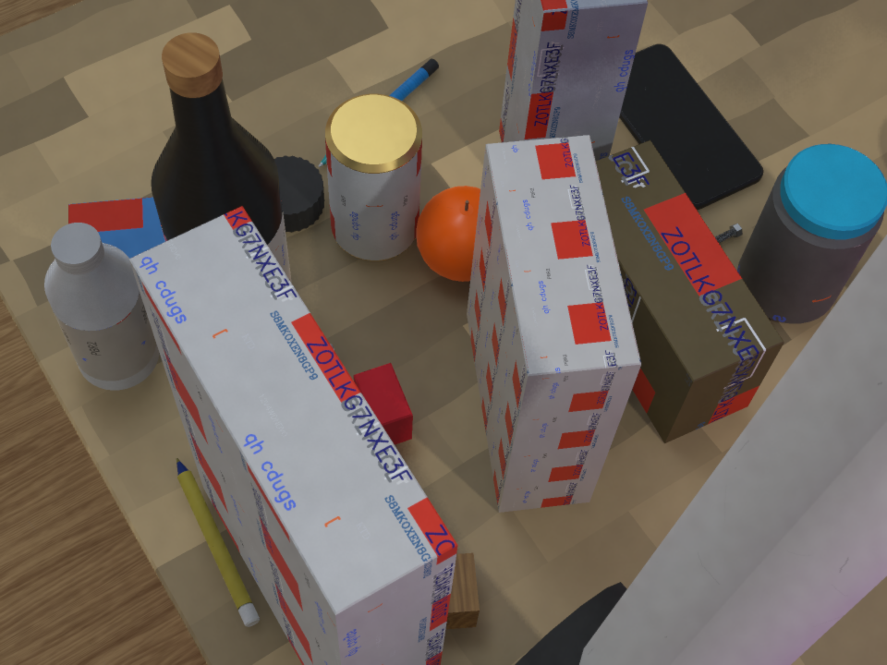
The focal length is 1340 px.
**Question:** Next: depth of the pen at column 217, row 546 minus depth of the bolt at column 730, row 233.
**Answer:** Approx. -5.3 in.

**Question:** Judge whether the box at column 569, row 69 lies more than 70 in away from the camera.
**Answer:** No.

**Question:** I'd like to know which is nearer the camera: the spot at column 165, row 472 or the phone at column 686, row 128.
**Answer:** The spot at column 165, row 472.

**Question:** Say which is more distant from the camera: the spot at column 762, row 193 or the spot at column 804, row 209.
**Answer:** The spot at column 762, row 193.

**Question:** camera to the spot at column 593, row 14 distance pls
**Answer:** Approx. 33.4 in.

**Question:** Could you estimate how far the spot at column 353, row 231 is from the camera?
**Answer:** Approx. 38.0 in.

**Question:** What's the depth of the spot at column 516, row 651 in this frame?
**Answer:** Approx. 34.1 in.

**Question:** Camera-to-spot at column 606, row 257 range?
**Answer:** Approx. 30.0 in.

